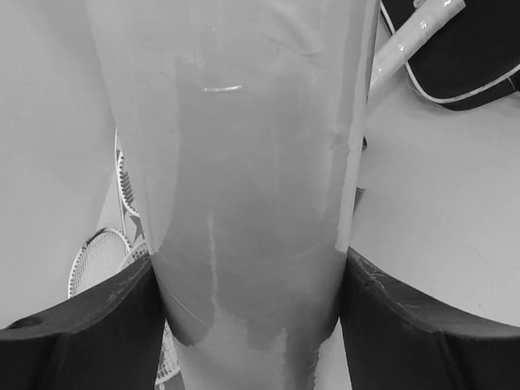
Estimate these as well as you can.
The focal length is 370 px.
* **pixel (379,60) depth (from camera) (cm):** 34.8
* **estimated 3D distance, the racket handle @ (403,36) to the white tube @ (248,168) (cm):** 32.2
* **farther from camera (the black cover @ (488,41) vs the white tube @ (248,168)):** black cover
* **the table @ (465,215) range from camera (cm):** 31.7
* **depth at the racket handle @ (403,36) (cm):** 33.8
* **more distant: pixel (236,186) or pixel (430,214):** pixel (430,214)
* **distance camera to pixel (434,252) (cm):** 32.8
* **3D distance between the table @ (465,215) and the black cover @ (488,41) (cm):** 14.6
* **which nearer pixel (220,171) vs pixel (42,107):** pixel (220,171)
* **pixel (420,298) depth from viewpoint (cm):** 9.0
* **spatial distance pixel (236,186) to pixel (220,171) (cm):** 0.5
